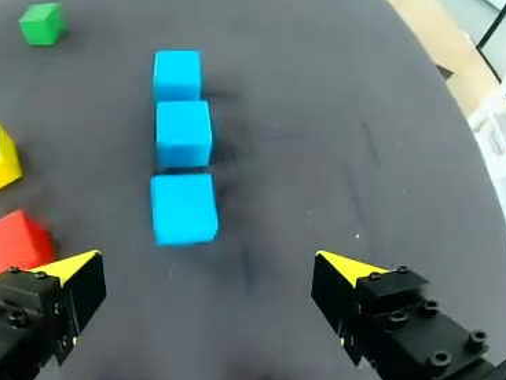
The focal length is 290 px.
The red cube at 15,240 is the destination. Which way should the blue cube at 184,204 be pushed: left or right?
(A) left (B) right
A
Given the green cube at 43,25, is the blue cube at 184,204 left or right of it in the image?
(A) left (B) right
B
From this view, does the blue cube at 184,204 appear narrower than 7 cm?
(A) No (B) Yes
B
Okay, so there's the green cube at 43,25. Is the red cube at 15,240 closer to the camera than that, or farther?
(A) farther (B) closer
B
